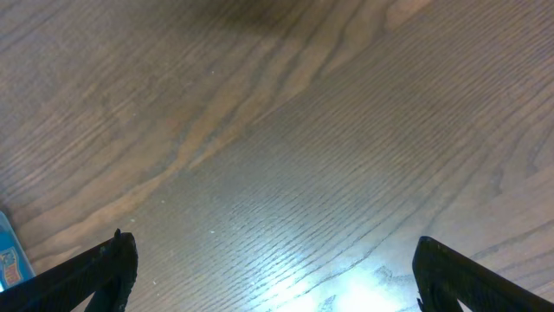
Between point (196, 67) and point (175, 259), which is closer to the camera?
point (196, 67)

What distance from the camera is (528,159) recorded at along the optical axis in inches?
9.95

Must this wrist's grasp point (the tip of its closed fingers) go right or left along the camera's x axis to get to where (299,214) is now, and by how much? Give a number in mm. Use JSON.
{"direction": "right", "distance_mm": 24}

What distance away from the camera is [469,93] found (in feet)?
0.817

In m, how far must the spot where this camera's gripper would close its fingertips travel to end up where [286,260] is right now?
0.193

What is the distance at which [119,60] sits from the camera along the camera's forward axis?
0.262 metres

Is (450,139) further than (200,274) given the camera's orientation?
No

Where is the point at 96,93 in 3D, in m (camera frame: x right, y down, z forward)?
(-0.170, -0.059, 0.266)

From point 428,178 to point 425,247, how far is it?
0.194 metres

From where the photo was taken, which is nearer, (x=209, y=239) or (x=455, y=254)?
(x=455, y=254)

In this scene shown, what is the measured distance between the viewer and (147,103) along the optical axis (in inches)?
10.42

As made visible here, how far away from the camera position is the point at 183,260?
0.918ft

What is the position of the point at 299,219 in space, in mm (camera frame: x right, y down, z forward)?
(24, 62, 269)

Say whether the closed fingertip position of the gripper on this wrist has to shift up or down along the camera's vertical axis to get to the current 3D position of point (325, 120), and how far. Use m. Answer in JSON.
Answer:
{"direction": "up", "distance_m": 0.067}

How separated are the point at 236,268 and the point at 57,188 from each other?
0.196m

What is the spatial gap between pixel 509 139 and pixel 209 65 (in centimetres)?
28.1

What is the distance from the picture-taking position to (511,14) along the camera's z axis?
240 mm

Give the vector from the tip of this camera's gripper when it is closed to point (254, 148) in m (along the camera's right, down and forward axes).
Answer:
(-0.018, -0.040, 0.169)

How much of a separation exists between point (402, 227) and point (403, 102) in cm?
11.7

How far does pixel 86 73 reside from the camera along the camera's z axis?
0.265 m

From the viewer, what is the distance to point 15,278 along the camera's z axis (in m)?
0.269

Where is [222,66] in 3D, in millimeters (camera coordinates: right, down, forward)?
(-48, -81, 258)

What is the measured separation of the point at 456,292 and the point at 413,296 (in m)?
0.239

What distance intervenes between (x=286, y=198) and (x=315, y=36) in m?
0.150

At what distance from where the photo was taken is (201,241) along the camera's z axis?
277 mm
